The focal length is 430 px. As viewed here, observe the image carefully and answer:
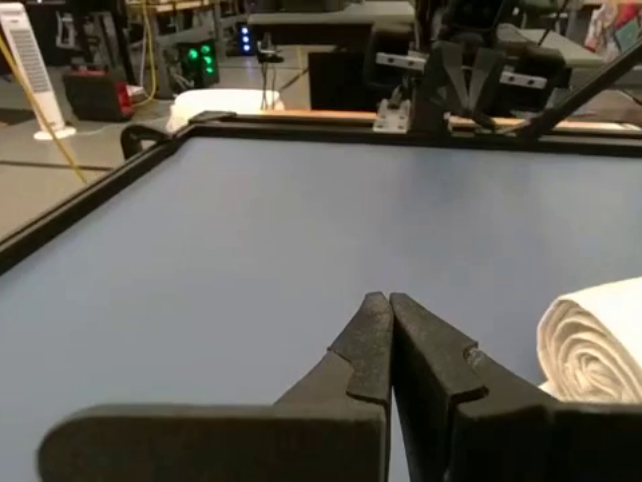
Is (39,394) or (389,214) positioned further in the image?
(389,214)

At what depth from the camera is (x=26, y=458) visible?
239mm

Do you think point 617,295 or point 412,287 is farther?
point 412,287

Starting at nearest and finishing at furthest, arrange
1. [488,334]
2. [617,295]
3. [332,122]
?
[617,295], [488,334], [332,122]

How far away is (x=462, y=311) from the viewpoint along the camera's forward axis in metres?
0.323

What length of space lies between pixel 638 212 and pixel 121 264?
52.7 cm

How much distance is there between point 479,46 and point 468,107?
2.65 inches

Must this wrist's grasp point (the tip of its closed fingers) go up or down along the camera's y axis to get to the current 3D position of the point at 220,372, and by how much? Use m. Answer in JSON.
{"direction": "down", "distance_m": 0.065}

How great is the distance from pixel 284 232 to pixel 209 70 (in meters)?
4.635

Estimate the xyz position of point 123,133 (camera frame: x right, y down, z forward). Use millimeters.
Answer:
(-290, -159, 658)

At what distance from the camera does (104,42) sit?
424.5cm

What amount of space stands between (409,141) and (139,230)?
394 millimetres

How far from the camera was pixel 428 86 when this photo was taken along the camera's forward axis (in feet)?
1.422

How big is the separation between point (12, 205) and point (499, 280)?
119.78 inches

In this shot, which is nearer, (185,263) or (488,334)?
(488,334)

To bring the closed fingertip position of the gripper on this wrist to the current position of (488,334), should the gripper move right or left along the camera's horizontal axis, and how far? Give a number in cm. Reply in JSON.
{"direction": "right", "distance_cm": 10.2}

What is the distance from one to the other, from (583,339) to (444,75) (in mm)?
278

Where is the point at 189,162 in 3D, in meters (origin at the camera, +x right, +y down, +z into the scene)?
(-0.183, -0.109, 0.617)

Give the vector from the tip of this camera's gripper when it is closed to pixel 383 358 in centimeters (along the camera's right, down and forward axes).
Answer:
(-0.7, -0.1, -3.7)

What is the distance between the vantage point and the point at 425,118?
62.5 centimetres

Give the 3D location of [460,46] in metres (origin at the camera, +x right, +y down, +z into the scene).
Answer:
(0.132, -0.184, 0.401)

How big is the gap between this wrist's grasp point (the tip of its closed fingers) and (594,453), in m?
0.075

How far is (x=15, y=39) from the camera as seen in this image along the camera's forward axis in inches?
136.53

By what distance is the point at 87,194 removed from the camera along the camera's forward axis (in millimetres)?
500

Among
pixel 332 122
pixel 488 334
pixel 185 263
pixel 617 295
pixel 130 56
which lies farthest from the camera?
pixel 130 56

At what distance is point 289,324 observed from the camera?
320mm

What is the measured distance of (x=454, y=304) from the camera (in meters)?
0.329
